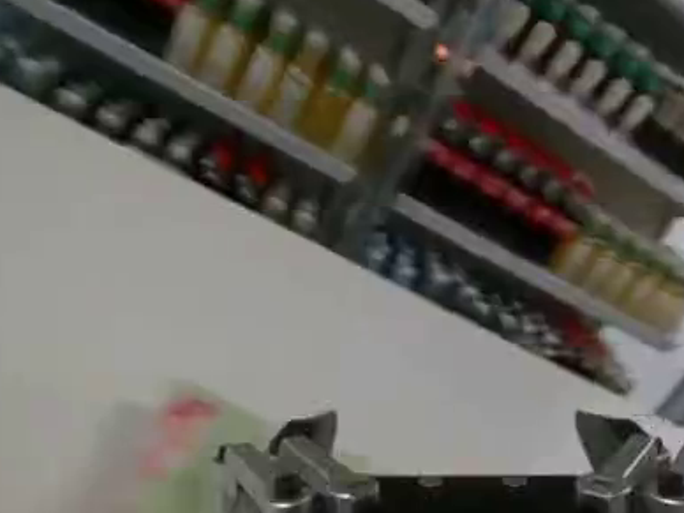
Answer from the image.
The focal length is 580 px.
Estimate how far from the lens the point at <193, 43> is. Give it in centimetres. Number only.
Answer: 119.4
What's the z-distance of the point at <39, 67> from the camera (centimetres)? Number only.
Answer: 122.0
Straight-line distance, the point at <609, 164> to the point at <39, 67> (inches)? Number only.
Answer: 55.4
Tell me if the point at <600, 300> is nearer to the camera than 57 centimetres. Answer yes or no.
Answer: no
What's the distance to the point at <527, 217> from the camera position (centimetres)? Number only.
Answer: 134.6
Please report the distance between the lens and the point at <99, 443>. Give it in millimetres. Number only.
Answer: 259
